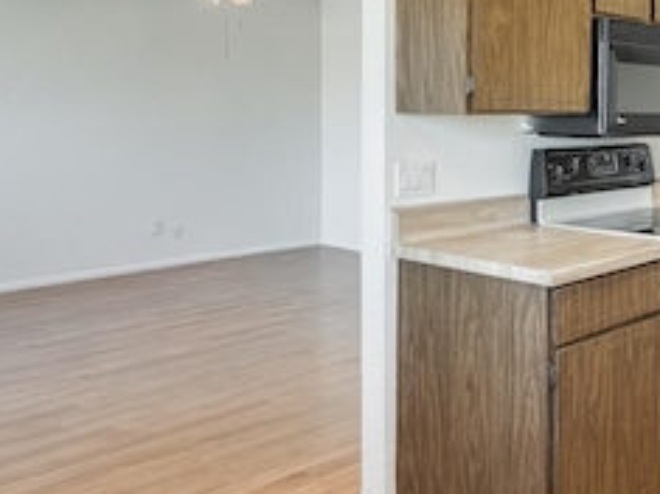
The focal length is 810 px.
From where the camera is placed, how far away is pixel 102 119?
7.00 metres

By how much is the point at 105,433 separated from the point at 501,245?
2116 mm

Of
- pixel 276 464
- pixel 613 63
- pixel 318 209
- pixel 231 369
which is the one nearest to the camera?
pixel 613 63

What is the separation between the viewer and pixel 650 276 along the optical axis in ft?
7.99

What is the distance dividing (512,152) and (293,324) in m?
2.82

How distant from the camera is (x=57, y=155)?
22.5 ft

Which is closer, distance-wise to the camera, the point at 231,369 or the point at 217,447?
the point at 217,447

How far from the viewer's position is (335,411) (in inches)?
154

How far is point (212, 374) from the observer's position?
4575 mm

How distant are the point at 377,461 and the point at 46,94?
4940 mm

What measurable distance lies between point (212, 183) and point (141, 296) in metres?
1.49

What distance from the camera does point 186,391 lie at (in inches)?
171

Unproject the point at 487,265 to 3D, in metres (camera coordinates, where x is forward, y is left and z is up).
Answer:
(2.32, -0.46, -0.05)

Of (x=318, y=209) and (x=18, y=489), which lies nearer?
(x=18, y=489)

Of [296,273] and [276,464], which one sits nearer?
[276,464]

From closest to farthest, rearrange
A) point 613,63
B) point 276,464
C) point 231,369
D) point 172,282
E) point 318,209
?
point 613,63 < point 276,464 < point 231,369 < point 172,282 < point 318,209

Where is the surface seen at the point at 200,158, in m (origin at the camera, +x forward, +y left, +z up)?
(7.52, 1.07, 0.81)

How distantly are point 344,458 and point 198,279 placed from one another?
148 inches

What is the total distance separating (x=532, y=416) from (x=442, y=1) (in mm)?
1243

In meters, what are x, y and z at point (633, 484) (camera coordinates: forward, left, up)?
(2.47, -0.93, -0.72)

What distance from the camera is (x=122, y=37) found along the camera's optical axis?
6.97m

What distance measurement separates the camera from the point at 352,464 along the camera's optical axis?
3.34m

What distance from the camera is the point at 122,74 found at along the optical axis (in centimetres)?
702
